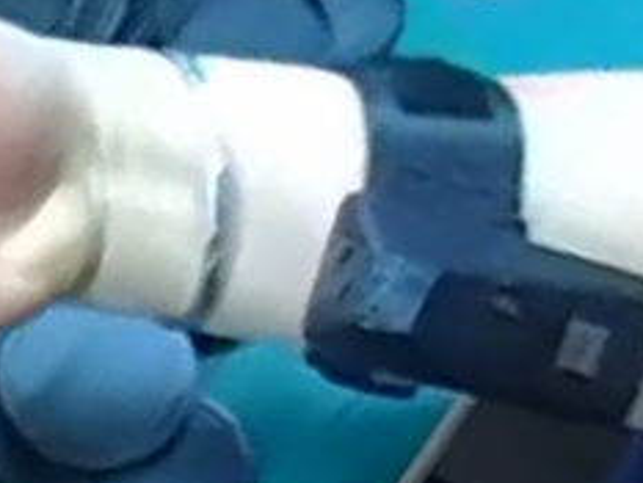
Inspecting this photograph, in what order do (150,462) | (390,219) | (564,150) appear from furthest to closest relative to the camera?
(150,462) → (564,150) → (390,219)

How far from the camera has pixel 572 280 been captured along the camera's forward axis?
0.367 m

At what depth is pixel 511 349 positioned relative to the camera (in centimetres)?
36.1

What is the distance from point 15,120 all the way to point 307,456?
0.521ft

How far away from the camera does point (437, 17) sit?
165.6 cm

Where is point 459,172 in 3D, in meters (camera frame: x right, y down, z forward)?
(0.029, -0.015, 0.388)

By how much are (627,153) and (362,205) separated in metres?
0.076

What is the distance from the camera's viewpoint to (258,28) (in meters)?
0.534

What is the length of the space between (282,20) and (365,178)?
6.61 inches

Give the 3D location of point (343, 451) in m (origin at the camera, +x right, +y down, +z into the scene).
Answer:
(0.006, 0.054, 0.472)

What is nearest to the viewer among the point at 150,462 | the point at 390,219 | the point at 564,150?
the point at 390,219

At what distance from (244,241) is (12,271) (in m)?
0.052

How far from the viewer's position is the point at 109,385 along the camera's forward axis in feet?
1.558

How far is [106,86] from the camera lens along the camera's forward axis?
0.372m

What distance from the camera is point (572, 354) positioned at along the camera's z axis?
367 millimetres

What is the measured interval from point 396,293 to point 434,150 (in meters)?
0.051

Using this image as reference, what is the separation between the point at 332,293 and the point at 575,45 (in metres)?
1.412

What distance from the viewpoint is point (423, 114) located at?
1.281 feet

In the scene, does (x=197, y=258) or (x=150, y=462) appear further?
(x=150, y=462)

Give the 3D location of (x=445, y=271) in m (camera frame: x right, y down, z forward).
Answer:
(0.024, 0.006, 0.352)

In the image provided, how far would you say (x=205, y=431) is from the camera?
47.5 centimetres
